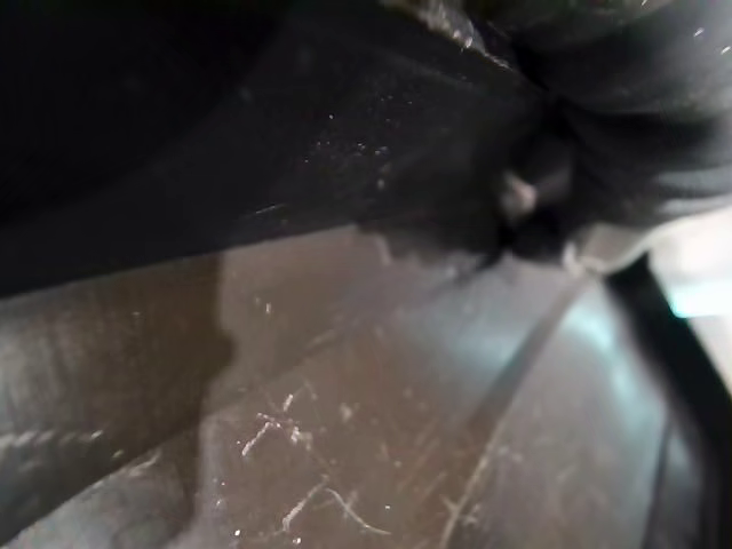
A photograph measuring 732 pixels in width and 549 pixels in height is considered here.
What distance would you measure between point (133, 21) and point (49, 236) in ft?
0.087

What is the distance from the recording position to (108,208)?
0.140 ft

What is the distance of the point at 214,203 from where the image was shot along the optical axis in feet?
0.169

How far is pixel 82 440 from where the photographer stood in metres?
0.045

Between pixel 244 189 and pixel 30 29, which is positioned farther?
pixel 244 189

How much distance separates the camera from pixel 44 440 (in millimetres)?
42

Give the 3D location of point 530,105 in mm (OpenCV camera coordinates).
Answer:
(32, -38, 73)

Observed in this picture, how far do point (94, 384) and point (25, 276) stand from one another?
1.6cm

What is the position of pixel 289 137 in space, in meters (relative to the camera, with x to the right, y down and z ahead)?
(-0.012, -0.021, 0.050)

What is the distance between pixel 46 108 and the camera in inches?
1.27

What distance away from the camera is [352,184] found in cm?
6.5

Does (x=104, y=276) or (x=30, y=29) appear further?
(x=104, y=276)

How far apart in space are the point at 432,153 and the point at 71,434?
74mm

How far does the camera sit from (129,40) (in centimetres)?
3.2

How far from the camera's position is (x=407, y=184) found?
0.076 metres

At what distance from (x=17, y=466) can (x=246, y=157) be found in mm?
47

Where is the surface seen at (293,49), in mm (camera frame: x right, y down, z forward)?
(-10, -27, 40)

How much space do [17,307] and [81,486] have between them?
0.95 inches

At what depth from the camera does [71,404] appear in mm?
44
